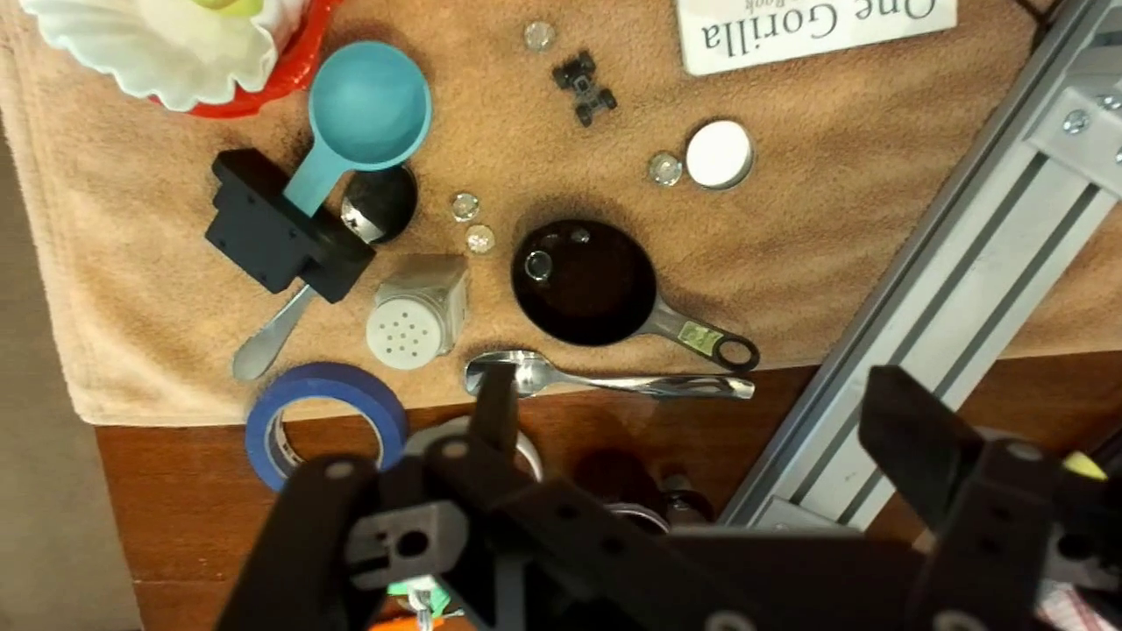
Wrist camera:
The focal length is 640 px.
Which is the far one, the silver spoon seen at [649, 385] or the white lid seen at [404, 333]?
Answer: the silver spoon
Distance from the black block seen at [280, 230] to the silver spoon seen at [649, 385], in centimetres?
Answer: 26.5 centimetres
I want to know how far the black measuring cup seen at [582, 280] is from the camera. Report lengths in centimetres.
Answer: 43.6 centimetres
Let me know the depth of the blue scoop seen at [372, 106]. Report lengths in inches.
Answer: 15.7 inches
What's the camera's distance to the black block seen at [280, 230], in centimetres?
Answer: 37.5 centimetres
